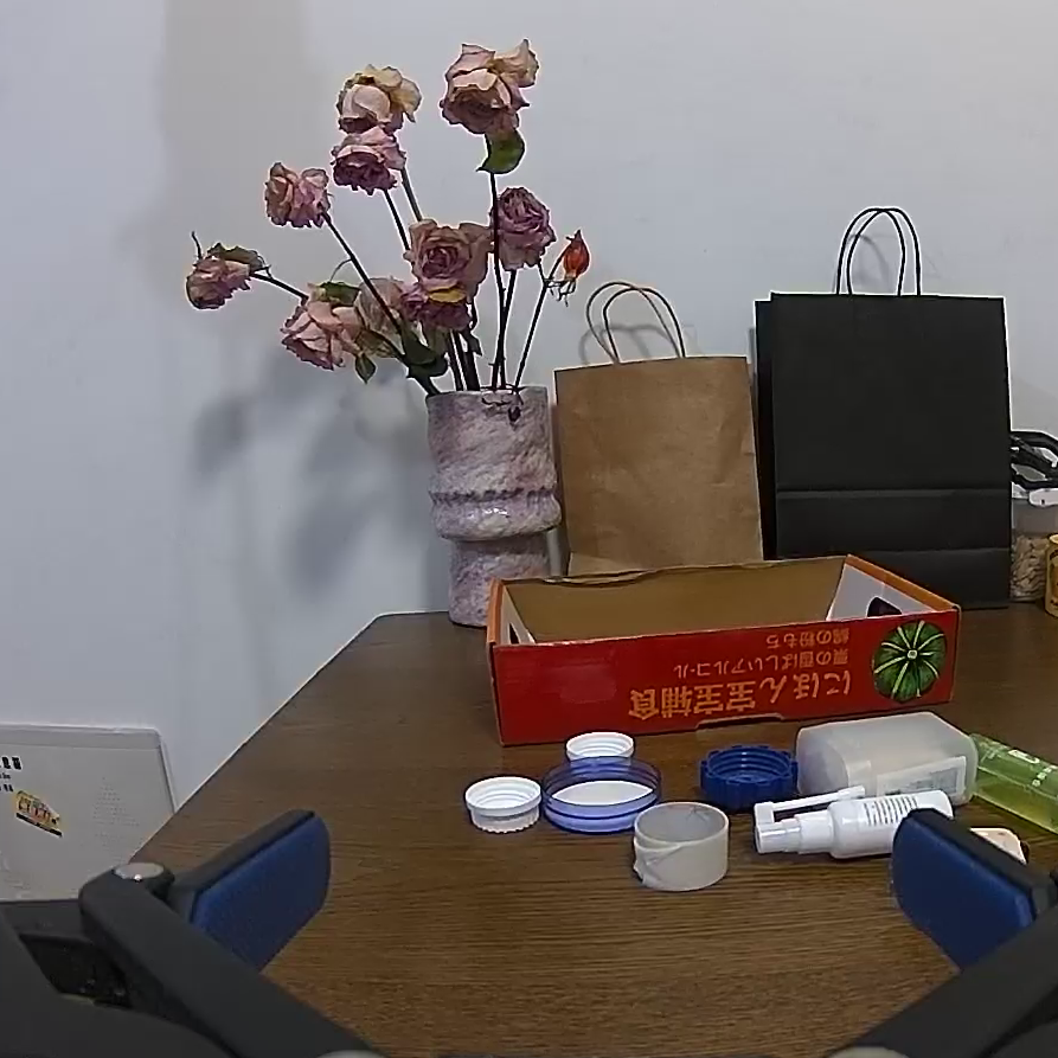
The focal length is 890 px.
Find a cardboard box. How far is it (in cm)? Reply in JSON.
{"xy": [674, 649], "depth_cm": 57.7}
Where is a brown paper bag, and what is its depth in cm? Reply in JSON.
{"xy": [654, 436], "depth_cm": 91.1}
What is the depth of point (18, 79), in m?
0.868
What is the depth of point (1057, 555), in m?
0.820
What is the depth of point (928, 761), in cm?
43.8
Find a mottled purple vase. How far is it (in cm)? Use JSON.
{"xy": [489, 441], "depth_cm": 84.9}
